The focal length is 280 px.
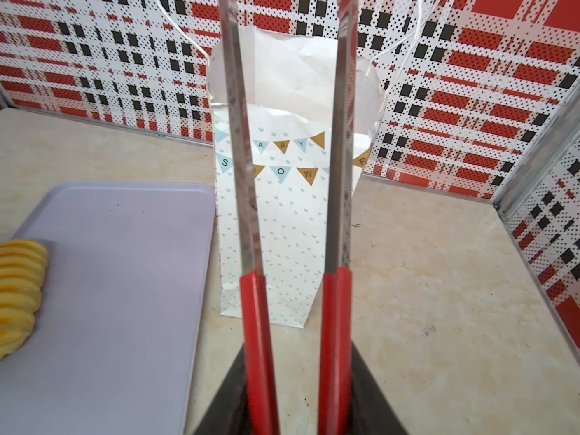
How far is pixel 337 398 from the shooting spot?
0.065 meters

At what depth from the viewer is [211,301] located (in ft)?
1.220

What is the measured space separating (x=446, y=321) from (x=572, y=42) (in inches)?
18.32

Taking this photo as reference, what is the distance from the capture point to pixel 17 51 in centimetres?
58.9

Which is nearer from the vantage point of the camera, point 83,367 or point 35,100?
point 83,367

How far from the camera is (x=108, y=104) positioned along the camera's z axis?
2.148 feet

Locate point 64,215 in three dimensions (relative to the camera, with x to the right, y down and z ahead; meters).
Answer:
(-0.352, -0.004, 0.442)

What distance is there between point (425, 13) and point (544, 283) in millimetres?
499

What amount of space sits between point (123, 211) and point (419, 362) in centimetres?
48.0

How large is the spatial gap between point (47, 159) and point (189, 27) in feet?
1.171

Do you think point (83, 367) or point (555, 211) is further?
point (555, 211)

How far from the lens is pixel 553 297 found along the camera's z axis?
1.582 ft

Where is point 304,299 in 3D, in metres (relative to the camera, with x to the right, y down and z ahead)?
(0.017, 0.086, 0.315)

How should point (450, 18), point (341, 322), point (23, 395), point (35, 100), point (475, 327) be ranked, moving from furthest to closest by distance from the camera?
point (35, 100) > point (450, 18) > point (475, 327) > point (23, 395) > point (341, 322)

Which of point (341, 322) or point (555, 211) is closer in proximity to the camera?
point (341, 322)

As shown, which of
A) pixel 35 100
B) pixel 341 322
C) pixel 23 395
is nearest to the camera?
pixel 341 322

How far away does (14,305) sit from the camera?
12.39 inches

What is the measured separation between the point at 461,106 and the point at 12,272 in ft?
2.385

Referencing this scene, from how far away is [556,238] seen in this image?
19.36 inches

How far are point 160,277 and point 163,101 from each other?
42.2cm

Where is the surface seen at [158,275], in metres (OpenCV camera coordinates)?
(-0.179, 0.074, 0.387)

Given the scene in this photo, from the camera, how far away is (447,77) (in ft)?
1.614

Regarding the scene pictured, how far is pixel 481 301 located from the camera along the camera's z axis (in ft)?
1.361
